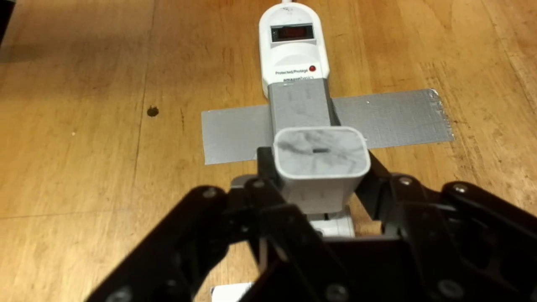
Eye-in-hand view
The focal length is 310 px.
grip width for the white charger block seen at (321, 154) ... 42 millimeters.
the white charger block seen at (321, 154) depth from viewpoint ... 141 millimeters.
